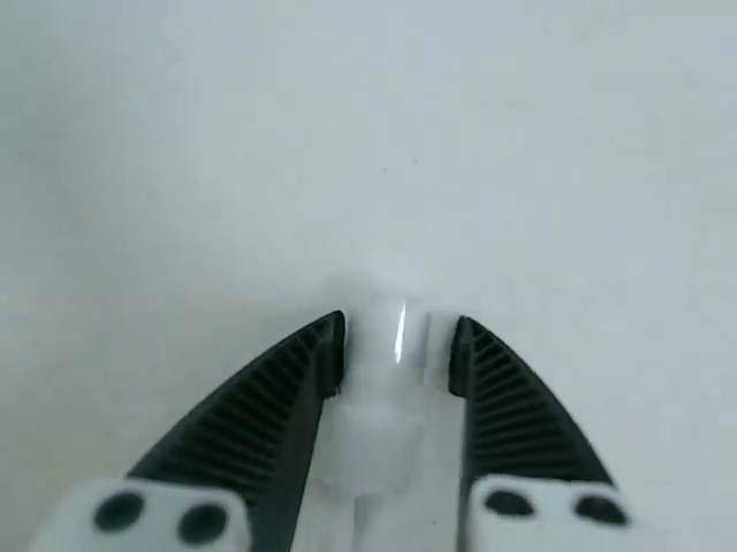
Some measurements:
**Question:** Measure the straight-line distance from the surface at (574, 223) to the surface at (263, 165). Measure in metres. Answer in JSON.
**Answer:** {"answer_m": 0.092}

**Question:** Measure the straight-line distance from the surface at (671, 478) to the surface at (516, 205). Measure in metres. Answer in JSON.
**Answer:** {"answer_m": 0.092}

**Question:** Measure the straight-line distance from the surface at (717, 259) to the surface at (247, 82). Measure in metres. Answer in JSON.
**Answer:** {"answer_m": 0.146}

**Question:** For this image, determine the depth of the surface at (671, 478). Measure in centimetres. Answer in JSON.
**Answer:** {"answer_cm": 15.2}

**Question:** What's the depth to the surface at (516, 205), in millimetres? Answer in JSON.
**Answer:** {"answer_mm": 151}

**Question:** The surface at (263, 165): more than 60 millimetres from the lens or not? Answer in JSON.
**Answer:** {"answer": true}

